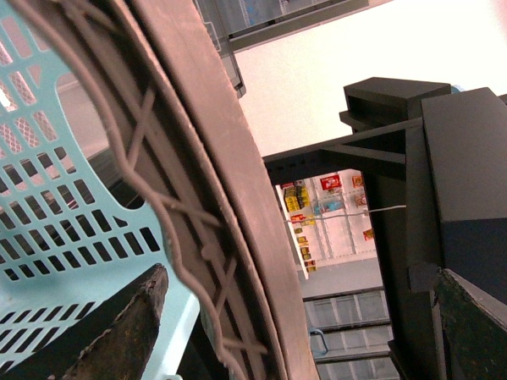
- Range to the pale teal plastic basket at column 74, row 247 (centimetres)? A rough figure will do.
- 29cm
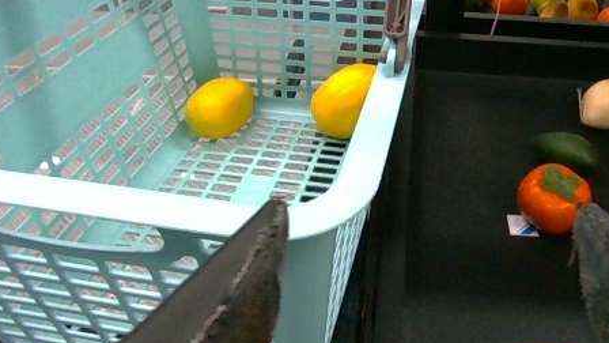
- Range to the turquoise basket at column 87, row 200 (centimetres)? A rough figure will do.
- 20cm
